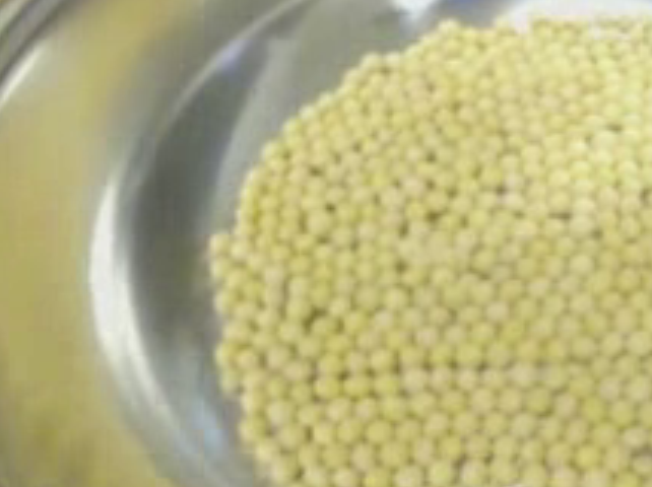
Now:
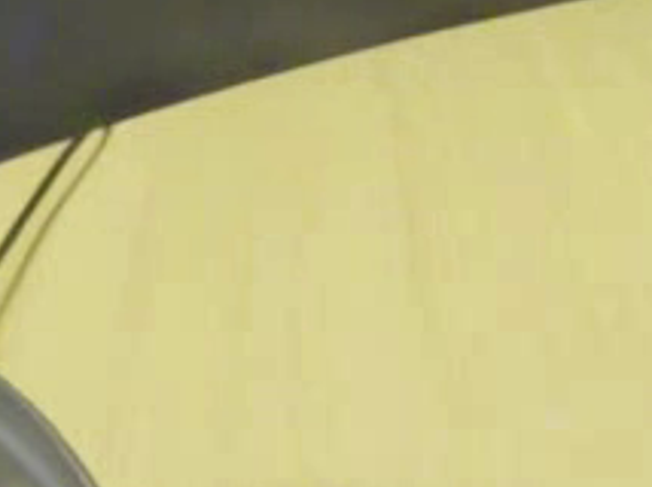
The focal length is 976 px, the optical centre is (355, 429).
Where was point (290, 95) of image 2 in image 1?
out of view
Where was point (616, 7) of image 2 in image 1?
out of view
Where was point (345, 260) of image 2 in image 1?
out of view
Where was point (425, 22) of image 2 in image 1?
out of view
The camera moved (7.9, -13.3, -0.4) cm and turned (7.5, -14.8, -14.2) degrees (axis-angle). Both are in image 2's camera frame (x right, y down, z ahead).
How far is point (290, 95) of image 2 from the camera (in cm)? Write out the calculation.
In image 1: out of view, so can't triangulate
Depth ≈ 51.3 cm
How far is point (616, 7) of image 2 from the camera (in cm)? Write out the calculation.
In image 1: out of view, so can't triangulate
Depth ≈ 47.3 cm
